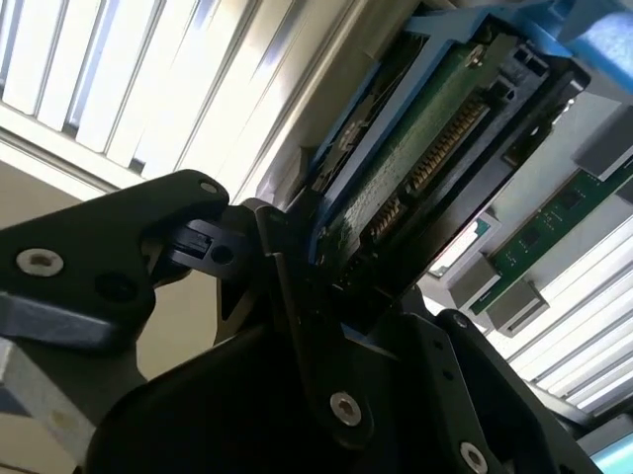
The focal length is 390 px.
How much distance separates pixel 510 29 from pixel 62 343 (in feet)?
0.38

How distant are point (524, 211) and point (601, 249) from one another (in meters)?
0.07

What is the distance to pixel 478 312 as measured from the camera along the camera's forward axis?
250 mm

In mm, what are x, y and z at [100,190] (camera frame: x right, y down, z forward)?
(-137, -32, 245)

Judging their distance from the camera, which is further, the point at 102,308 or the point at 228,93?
the point at 228,93

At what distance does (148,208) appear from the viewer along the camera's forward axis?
8.7 centimetres

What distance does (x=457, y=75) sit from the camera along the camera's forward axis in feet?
0.34

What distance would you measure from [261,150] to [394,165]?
0.14 m

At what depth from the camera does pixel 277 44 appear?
7.94 inches

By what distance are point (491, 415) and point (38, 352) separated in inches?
3.65

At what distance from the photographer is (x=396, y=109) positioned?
0.408 ft

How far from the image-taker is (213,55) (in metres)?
0.20

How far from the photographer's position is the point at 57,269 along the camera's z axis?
0.208 ft

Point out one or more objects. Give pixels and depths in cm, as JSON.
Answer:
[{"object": "disk", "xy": [425, 148], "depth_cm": 10.2}]

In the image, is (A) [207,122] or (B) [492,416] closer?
(B) [492,416]

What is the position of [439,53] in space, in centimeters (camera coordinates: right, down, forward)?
(3.6, -5.5, 11.4)

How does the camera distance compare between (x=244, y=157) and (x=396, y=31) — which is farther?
(x=244, y=157)

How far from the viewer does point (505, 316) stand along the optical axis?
0.27 meters
